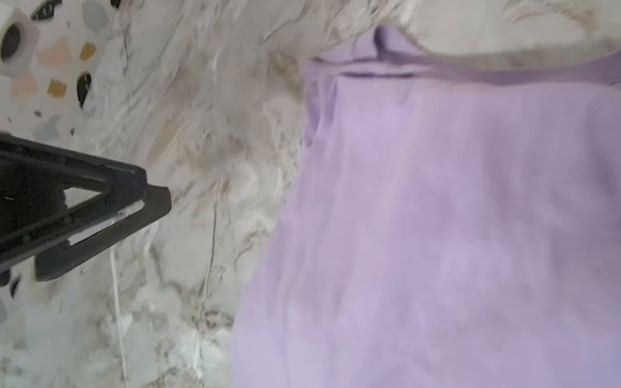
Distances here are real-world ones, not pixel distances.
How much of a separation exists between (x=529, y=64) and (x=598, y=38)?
3.7cm

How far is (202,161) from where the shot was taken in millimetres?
414

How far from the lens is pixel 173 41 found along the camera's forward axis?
0.51 metres

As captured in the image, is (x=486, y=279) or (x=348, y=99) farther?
(x=348, y=99)

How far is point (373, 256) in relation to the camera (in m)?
0.22

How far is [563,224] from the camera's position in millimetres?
165

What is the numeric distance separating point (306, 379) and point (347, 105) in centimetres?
14.9

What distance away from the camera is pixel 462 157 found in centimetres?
19.9

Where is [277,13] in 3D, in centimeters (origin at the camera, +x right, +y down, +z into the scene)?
(-2.5, -14.8, 38.8)

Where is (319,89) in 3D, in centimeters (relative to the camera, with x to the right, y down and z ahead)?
(0.8, -6.7, 30.0)

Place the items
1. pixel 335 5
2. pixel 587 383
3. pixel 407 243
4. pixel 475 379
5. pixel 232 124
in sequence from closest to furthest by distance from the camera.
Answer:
pixel 587 383
pixel 475 379
pixel 407 243
pixel 335 5
pixel 232 124

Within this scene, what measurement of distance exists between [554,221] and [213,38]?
14.81 inches

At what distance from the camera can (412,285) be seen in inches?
8.00

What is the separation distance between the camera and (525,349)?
0.17m

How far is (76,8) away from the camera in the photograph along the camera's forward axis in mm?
660

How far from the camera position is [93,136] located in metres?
0.58

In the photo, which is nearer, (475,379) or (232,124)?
(475,379)

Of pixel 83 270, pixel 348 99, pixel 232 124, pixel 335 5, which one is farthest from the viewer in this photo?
pixel 83 270

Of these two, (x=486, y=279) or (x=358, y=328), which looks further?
(x=358, y=328)

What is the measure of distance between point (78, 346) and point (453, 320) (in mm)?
416

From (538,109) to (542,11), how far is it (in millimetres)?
83

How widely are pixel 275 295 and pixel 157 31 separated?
380mm

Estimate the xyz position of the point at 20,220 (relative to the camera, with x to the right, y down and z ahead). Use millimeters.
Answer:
(-127, 10, 235)
